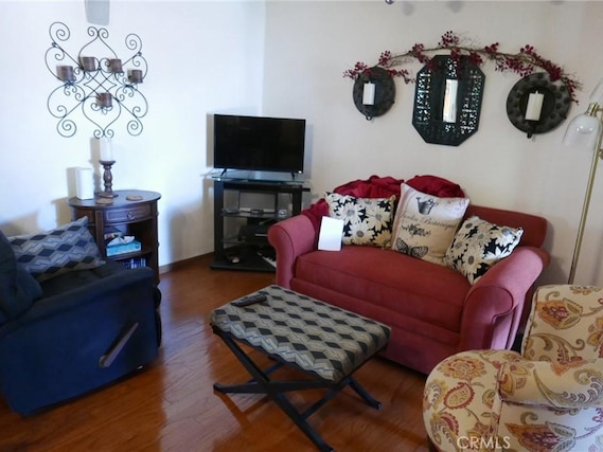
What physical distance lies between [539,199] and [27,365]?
2944 millimetres

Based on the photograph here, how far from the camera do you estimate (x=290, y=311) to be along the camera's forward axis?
2.14m

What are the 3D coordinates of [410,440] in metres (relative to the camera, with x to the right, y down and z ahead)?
(0.49, 0.96, 1.95)

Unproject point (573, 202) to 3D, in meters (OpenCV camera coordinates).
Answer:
(1.68, -0.14, 2.66)

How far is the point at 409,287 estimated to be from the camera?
239 cm

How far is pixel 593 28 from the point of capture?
2.48 m

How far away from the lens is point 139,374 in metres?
2.36

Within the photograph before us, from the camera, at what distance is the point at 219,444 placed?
6.23 feet

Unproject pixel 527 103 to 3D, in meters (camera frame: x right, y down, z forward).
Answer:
(1.42, -0.77, 2.73)

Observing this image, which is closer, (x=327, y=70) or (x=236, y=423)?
(x=236, y=423)

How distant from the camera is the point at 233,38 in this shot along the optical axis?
3.79 m

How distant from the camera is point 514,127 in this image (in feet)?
9.25

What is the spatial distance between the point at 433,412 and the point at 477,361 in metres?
0.31

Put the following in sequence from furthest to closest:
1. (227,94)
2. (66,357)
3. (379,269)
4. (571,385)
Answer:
(227,94) > (379,269) > (66,357) > (571,385)

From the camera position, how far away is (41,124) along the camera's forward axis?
9.17 ft

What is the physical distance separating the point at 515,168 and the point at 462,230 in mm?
624

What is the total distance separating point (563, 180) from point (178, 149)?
279cm

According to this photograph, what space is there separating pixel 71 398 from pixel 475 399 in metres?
1.83

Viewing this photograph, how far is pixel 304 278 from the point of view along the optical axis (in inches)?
111

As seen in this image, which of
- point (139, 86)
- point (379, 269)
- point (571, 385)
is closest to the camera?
point (571, 385)

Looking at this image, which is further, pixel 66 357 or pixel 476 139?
pixel 476 139

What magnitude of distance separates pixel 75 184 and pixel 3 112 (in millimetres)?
572
